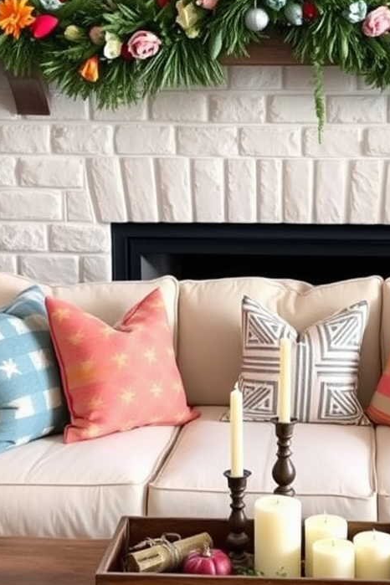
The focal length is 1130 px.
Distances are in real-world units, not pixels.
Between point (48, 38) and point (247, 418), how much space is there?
1.27 metres

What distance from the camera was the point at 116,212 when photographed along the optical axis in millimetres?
3661

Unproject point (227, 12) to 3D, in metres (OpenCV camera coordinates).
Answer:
(0.09, -0.79, 3.18)

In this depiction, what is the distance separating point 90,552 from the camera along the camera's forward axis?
2.23 metres

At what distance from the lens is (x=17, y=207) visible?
370 centimetres

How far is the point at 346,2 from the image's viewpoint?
3130 millimetres

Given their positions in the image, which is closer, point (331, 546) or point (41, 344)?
point (331, 546)

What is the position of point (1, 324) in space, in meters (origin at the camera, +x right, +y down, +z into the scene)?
(-0.50, 0.08, 3.01)

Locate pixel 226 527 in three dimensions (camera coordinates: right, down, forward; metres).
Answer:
(0.06, 0.43, 2.12)

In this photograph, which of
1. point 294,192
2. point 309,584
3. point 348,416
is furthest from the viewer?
point 294,192

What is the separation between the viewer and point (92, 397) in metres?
2.93

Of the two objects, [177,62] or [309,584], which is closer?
[309,584]

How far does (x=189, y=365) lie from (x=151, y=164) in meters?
0.73

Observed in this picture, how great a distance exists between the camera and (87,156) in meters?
3.63

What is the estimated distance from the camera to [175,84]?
132 inches

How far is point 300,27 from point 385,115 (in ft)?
1.42

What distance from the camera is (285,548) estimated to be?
1998mm

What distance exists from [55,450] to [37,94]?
120 cm

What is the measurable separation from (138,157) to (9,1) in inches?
25.0

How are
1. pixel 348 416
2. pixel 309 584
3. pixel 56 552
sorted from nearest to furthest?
pixel 309 584 → pixel 56 552 → pixel 348 416

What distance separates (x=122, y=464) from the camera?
108 inches

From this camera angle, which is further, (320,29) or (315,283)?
(315,283)

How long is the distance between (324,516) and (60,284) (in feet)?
5.27
